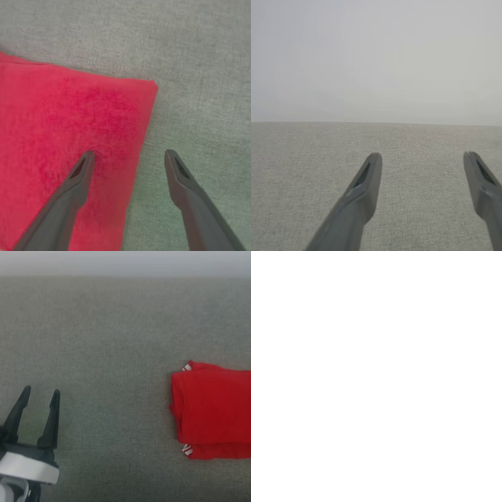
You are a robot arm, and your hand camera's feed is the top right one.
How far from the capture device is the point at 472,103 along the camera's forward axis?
0.609 metres

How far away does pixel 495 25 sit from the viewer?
49.4 centimetres

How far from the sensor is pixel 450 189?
256mm

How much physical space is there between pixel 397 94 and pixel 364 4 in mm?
233

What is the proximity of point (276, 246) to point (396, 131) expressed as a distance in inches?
9.87

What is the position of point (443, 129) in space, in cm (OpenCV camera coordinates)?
(13.5, 0.8, 40.5)

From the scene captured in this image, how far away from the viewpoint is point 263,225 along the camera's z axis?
0.777ft

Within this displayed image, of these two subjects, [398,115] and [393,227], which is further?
[398,115]

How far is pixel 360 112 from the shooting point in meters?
0.617

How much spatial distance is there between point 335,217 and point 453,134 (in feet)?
1.153

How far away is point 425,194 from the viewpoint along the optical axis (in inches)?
9.95

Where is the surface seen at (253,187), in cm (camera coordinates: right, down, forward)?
(-14.7, 7.6, 28.6)

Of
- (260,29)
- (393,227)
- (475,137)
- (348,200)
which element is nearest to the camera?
(348,200)

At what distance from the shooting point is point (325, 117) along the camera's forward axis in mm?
623

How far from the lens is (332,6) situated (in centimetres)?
48.6

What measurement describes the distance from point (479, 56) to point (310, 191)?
20.79 inches

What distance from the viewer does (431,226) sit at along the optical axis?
21.4 centimetres

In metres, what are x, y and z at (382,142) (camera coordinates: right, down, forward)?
(0.011, 0.029, 0.367)

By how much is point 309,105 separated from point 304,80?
0.069 meters

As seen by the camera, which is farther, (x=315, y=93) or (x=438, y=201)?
(x=315, y=93)

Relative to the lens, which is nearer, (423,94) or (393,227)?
(393,227)

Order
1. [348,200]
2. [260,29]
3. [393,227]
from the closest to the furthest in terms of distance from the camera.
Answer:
[348,200]
[393,227]
[260,29]
